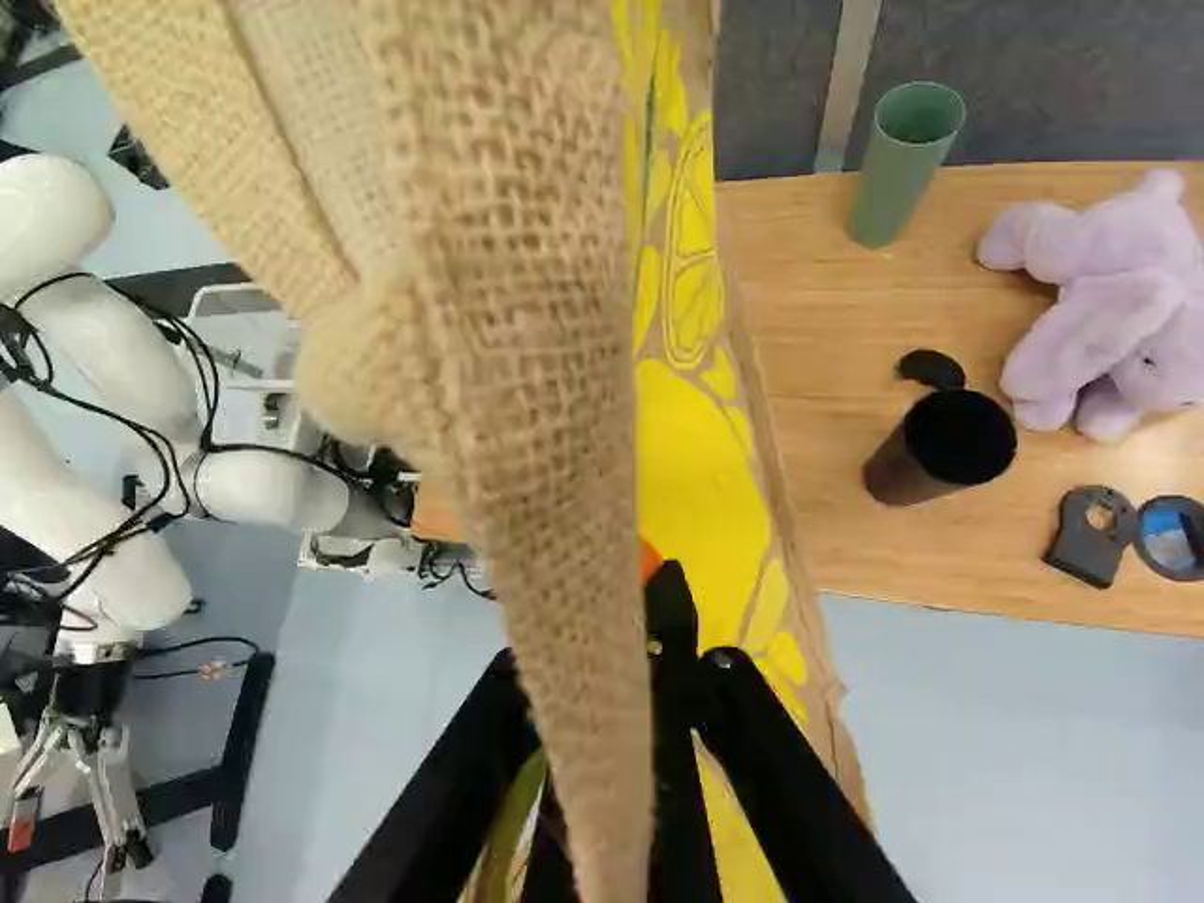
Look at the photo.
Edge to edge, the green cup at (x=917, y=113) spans 80 millimeters.
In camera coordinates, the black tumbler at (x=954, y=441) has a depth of 449 millimeters.
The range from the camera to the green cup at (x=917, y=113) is 501 millimeters.
